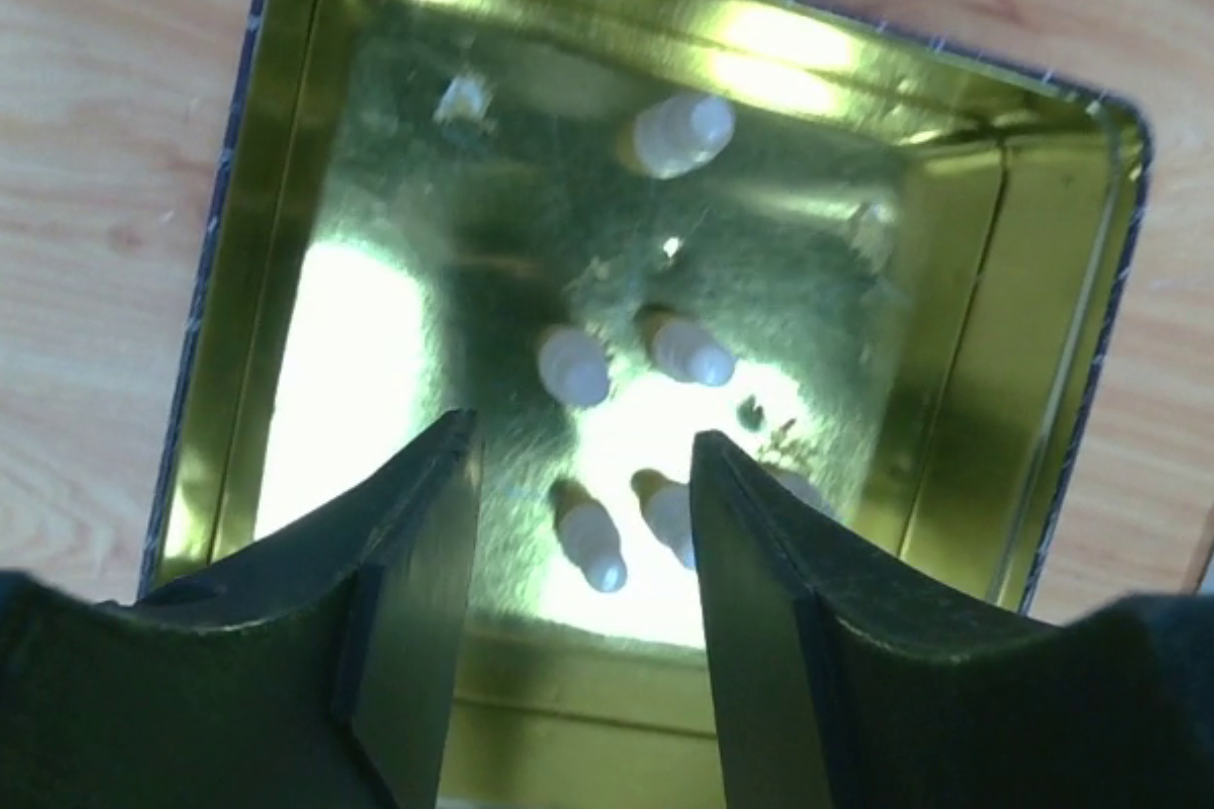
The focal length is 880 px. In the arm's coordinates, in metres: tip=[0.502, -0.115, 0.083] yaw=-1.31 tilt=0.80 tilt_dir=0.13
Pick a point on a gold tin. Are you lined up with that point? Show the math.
Gold tin: pixel (889, 247)
Going straight down, the gripper lands at: (552, 392)
Offset right in the image ≈ 0.083 m
Offset up in the image ≈ 0.036 m
Image right, in the arm's axes = (cos(yaw), sin(yaw)) = (cos(-1.31), sin(-1.31)) = (0.258, -0.966)
Image up, in the arm's axes = (-sin(yaw), cos(yaw)) = (0.966, 0.258)
Move = offset right × image right + offset up × image up = 0.083 × (0.258, -0.966) + 0.036 × (0.966, 0.258) = (0.056, -0.071) m
Goal = tip + move = (0.502, -0.115) + (0.056, -0.071) = (0.558, -0.186) m
Distance to move = √(0.056² + (-0.071)²) = 0.090 m
Lined up (within 0.02 m)? 0.090 ≥ 0.02, so no
